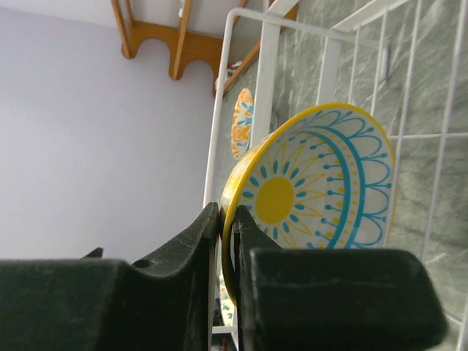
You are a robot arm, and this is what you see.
After a 3 inches push forward along its pointing axis, is the end effector still shy of the white dish rack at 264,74? True or false? True.
How far in front of the tool tip does the blue-yellow patterned bowl at 312,184 sit along the gripper's axis, ignoring sideways offset? I need it in inches. 1.1 inches.
Estimate how far the blue-yellow patterned bowl at 312,184 sits to the left or right of the gripper tips. I need it in inches. 1.9 inches to the right.
My fingers vs the white dish rack: how far apart, left to right? I need it in inches. 0.9 inches to the right.
